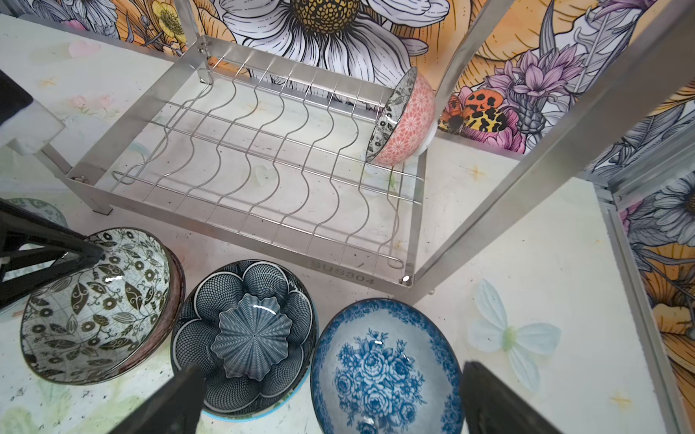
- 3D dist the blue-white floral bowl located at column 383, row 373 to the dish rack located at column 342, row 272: 9.5 cm
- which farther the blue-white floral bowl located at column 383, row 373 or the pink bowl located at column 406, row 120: the pink bowl
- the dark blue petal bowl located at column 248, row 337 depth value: 25.0 cm
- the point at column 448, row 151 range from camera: 45.9 cm
